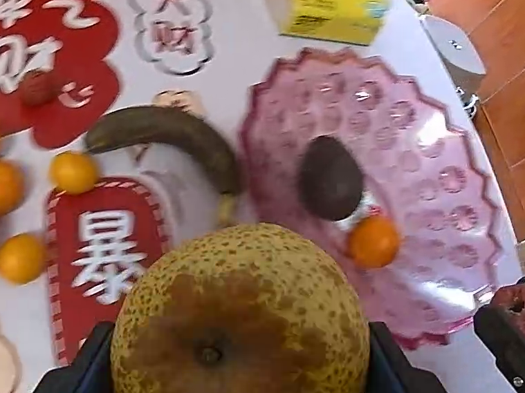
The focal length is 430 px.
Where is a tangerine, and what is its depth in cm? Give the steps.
Position in the image: (373, 240)
Endpoints: (349, 256), (396, 228)
Apparent size = √((396 − 349)² + (256 − 228)²) = 55 px
True size ≈ 4.6 cm
Distance = focal length × true size ÷ apparent size = 430 × 4.6 ÷ 55 = 36.0 cm
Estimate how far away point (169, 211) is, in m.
0.33
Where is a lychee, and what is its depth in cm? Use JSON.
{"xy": [41, 90], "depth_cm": 31.2}
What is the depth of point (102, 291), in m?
0.29
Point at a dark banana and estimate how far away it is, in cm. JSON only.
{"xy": [169, 140], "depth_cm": 33.7}
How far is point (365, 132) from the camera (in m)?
0.41
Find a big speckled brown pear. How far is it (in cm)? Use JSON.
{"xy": [238, 358], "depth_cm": 8.9}
